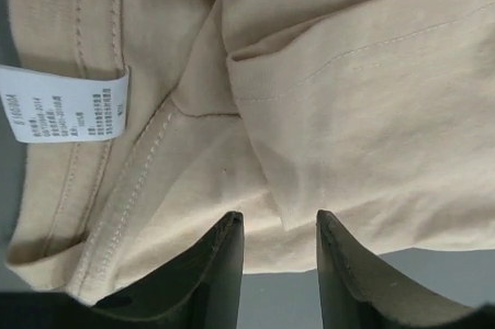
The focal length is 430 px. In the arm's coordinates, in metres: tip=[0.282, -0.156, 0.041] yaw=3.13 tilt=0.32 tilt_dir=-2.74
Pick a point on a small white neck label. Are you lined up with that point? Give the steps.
Small white neck label: pixel (48, 109)
Where the gripper would land: (267, 190)
Offset right in the image ≈ -0.060 m
Offset up in the image ≈ 0.049 m
Image right, in the arm's axes = (cos(yaw), sin(yaw)) = (cos(3.13), sin(3.13)) = (-1.000, 0.012)
Image up, in the arm's axes = (-sin(yaw), cos(yaw)) = (-0.012, -1.000)
Move = offset right × image right + offset up × image up = -0.060 × (-1.000, 0.012) + 0.049 × (-0.012, -1.000) = (0.059, -0.050) m
Target = tip + move = (0.282, -0.156) + (0.059, -0.050) = (0.341, -0.206) m
Distance to move = √(0.059² + (-0.050)²) = 0.077 m
Lined up (within 0.02 m)? 0.077 ≥ 0.02, so no
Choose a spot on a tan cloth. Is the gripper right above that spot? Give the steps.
Tan cloth: pixel (397, 66)
Where the gripper would land: (267, 190)
Offset right in the image ≈ 0.045 m
Offset up in the image ≈ 0.044 m
Image right, in the arm's axes = (cos(yaw), sin(yaw)) = (cos(3.13), sin(3.13)) = (-1.000, 0.012)
Image up, in the arm's axes = (-sin(yaw), cos(yaw)) = (-0.012, -1.000)
Move = offset right × image right + offset up × image up = 0.045 × (-1.000, 0.012) + 0.044 × (-0.012, -1.000) = (-0.046, -0.043) m
Target = tip + move = (0.282, -0.156) + (-0.046, -0.043) = (0.236, -0.199) m
Distance to move = √((-0.046)² + (-0.043)²) = 0.063 m
Lined up (within 0.02 m)? 0.063 ≥ 0.02, so no
